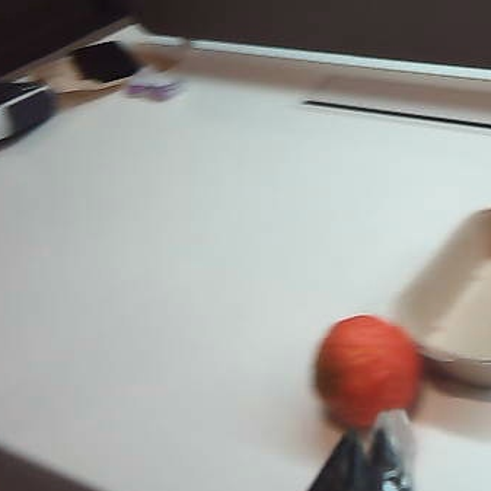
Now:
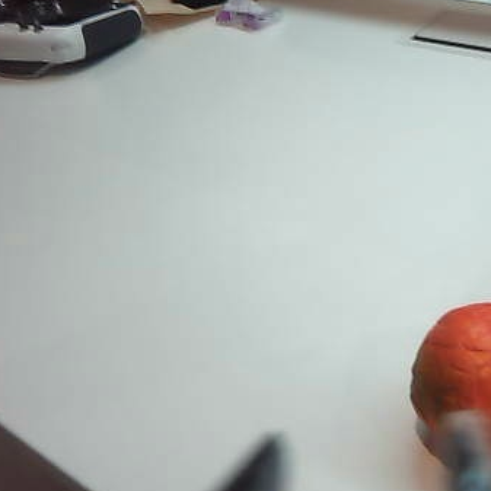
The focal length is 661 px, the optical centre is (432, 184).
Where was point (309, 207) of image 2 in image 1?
[225, 256]
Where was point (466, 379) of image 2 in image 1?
[347, 367]
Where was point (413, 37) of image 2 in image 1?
[304, 101]
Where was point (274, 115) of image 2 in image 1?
[188, 179]
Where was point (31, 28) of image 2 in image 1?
out of view
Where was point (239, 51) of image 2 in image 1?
[150, 122]
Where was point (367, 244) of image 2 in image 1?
[275, 281]
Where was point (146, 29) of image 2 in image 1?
[59, 106]
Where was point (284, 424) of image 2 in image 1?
[219, 422]
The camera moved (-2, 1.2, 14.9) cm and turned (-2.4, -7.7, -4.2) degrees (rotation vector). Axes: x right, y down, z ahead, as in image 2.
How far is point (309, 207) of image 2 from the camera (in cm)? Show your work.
Same point in image 1: (225, 256)
Lens distortion: small
Without the rotation = (225, 256) rotated by (2.4, 7.7, 4.2) degrees = (316, 215)
Parallax in y = 215 - 207 = 8 px, too small to triangulate
Estimated depth ≈ 53.3 cm
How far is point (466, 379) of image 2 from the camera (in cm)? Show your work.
Same point in image 1: (347, 367)
Lens distortion: small
Without the rotation = (347, 367) rotated by (2.4, 7.7, 4.2) degrees = (425, 333)
Parallax in y = 333 - 379 = -46 px
Pixels from centre = 333 - 184 = 149 px
Depth = (focal length · move down - pixels from centre · move ahead) / parallax = (661 · 1.2 - 149 · 14.9) / (-46) = (793.2 - 2220.1) / (-46) = -1426.9 / (-46) = 31.0 cm
